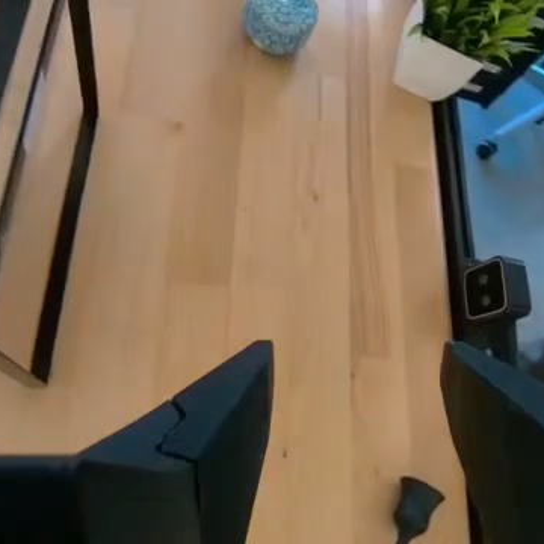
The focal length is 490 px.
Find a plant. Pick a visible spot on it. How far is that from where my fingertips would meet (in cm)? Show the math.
Where the fingertips would meet: pixel (356, 362), depth ≈ 11.0 cm
Plant: pixel (482, 27), depth ≈ 38.6 cm
Forward = object depth − fingertip depth = 38.6 − 11.0 = 27.6 cm
Right of the fingertips ≈ 12.6 cm
Down from the fingertips ≈ -21.7 cm
Distance = √(forward² + right² + down²) = √(27.6² + 12.6² + (-21.7)²) = 37.3 cm
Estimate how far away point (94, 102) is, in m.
0.345
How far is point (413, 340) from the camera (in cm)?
39.3
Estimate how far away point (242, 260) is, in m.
0.363
